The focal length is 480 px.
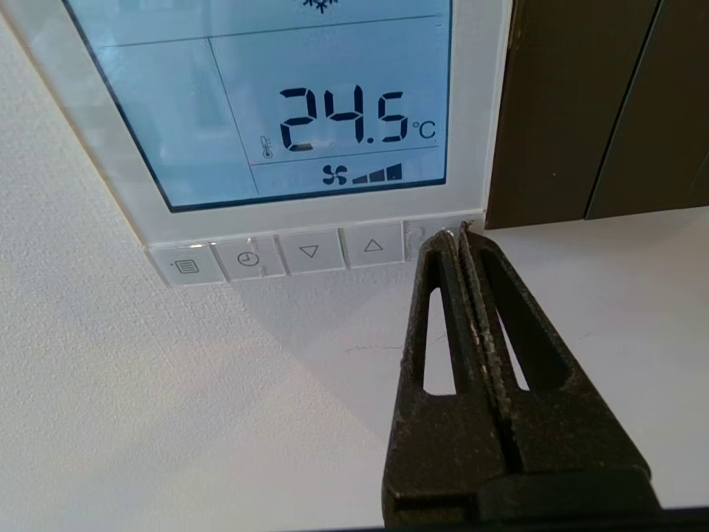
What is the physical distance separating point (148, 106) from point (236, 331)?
3.63 inches

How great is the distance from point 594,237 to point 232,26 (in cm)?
12.0

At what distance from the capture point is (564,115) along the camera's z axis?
3.78 inches

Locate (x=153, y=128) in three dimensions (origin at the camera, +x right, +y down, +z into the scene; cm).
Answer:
(-3.9, -2.7, 9.5)

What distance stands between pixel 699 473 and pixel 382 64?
1.140ft

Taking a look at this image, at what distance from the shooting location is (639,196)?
0.117 metres

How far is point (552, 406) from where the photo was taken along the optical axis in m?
0.076

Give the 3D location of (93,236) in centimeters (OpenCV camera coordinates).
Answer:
(-7.2, -0.8, 13.7)

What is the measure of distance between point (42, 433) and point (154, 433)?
43 mm

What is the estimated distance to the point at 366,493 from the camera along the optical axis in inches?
10.91

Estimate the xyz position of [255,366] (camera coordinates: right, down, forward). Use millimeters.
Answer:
(-37, 38, 183)

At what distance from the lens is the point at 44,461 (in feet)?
0.733

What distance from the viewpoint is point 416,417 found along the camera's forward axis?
3.06 inches

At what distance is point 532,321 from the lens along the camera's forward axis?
0.318 feet

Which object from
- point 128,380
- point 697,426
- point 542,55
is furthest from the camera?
point 697,426

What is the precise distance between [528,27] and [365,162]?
0.041m

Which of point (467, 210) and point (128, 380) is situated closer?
point (467, 210)

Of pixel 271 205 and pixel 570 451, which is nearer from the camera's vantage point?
pixel 570 451

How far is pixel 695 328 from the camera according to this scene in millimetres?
182

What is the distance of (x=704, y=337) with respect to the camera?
0.613ft

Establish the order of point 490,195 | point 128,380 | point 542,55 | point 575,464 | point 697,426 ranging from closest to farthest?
point 575,464 < point 542,55 < point 490,195 < point 128,380 < point 697,426

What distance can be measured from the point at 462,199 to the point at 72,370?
0.503ft

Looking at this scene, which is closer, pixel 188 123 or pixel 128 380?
pixel 188 123
